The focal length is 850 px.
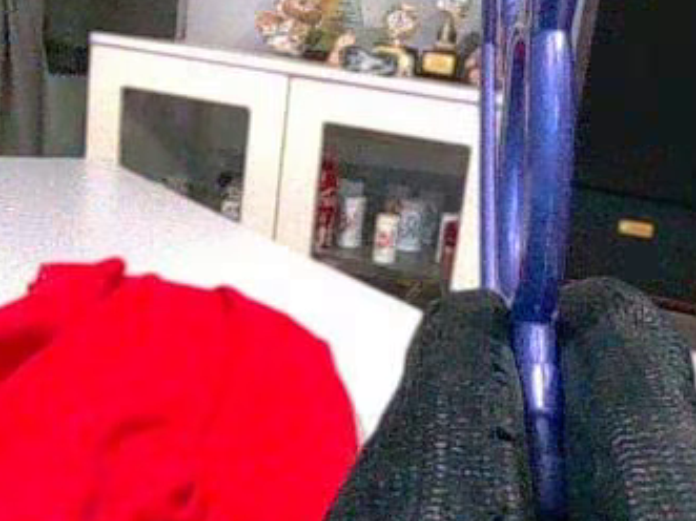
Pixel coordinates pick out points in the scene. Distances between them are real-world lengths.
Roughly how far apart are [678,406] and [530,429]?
16 mm

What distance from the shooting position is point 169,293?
0.584 meters

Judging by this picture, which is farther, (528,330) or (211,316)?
(211,316)

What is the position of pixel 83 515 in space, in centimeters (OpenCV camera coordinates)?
(-11.3, 11.0, 38.8)

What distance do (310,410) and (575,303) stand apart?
42.1 cm

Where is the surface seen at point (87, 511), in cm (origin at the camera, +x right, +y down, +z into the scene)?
(-11.3, 11.0, 39.3)

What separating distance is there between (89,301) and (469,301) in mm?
502

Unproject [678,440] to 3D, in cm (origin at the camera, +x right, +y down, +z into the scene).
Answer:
(2.5, 1.4, 6.3)

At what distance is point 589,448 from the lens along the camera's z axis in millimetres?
67

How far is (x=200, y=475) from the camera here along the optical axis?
42.6 cm

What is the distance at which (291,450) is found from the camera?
0.456 meters

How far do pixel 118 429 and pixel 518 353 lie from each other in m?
0.399

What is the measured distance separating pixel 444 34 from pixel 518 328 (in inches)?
62.07

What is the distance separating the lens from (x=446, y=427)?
0.068 metres

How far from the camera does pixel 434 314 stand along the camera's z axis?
0.091 metres

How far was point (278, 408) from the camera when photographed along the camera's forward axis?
0.491 metres

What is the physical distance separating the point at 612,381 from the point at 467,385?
0.013 m

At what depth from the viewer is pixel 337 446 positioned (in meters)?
0.476

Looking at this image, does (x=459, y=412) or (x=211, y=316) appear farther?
(x=211, y=316)

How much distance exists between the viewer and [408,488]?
63 millimetres
